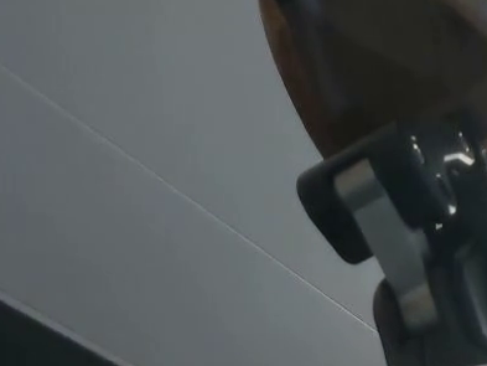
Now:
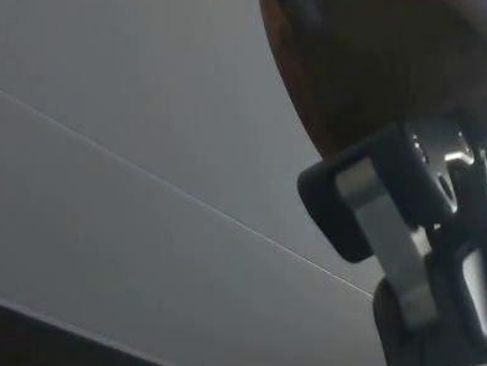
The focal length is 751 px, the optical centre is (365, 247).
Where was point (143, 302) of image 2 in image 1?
[215, 359]
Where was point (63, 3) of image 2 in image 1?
[177, 68]
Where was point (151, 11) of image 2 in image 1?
[258, 82]
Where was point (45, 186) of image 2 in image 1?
[138, 237]
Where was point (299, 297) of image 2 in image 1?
out of view
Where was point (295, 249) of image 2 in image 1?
[370, 324]
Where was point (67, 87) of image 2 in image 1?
[171, 146]
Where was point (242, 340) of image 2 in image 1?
out of view
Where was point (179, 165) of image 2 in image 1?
[266, 229]
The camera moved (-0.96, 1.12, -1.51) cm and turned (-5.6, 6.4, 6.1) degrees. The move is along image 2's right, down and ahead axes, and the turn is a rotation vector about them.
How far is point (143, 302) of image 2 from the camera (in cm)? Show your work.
Same point in image 1: (215, 359)
Lens distortion: small
With the camera's turn undone = (215, 359) rotated by (5.6, -6.4, -6.1) degrees = (137, 307)
Shift in x = 137 - 143 = -6 px, too small to triangulate
Depth by eye ~ 167.8 cm
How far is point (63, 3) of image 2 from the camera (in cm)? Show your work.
Same point in image 1: (177, 68)
Lens distortion: small
With the camera's turn undone = (177, 68) rotated by (5.6, -6.4, -6.1) degrees = (55, 7)
Shift in x = 55 - 63 = -8 px, too small to triangulate
Depth by eye ~ 121.5 cm
